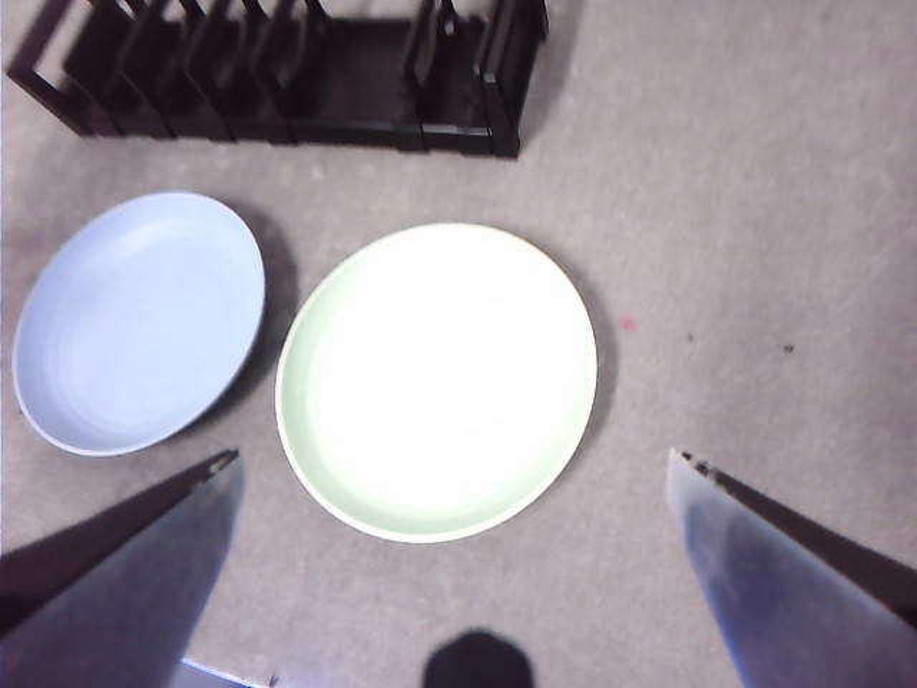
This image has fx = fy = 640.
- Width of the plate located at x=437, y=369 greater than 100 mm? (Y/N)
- Y.
